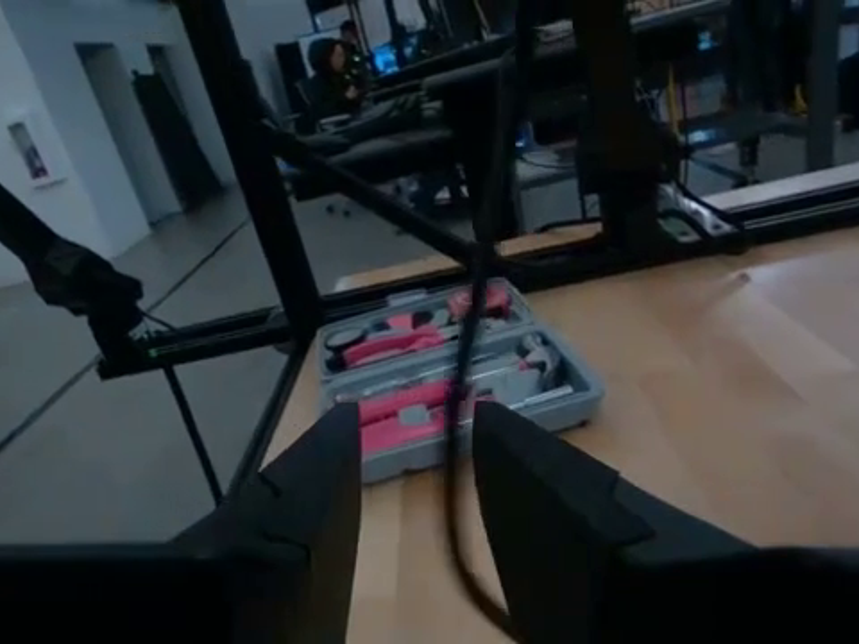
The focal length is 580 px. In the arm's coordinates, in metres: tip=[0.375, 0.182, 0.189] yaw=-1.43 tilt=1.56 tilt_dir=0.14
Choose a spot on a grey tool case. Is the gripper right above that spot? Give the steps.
Grey tool case: at (555, 394)
Spot straight below the gripper: below the picture
Gap right in the picture ≈ 0.079 m
Gap up in the picture ≈ 0.258 m
Picture right, in the arm's axes = (cos(yaw), sin(yaw)) = (cos(-1.43), sin(-1.43)) = (0.140, -0.990)
Picture up, in the arm's axes = (-sin(yaw), cos(yaw)) = (0.990, 0.140)
Move = gap right × picture right + gap up × picture up = 0.079 × (0.140, -0.990) + 0.258 × (0.990, 0.140) = (0.266, -0.042) m
New position = tip + move = (0.375, 0.182) + (0.266, -0.042) = (0.641, 0.140) m
Length of the move = √(0.266² + (-0.042)²) = 0.269 m
Lined up (within 0.02 m)? 0.269 ≥ 0.02, so no
